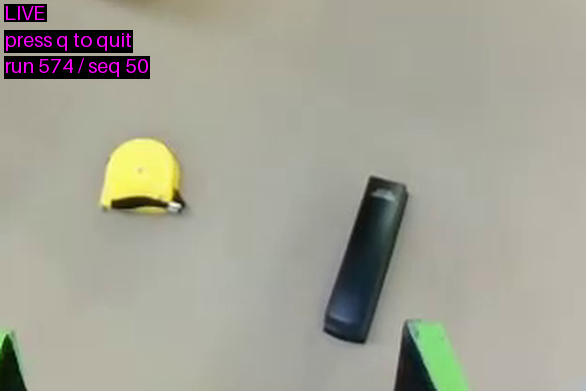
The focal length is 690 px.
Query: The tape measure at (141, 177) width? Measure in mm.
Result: 63 mm
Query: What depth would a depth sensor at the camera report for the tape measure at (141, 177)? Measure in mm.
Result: 542 mm
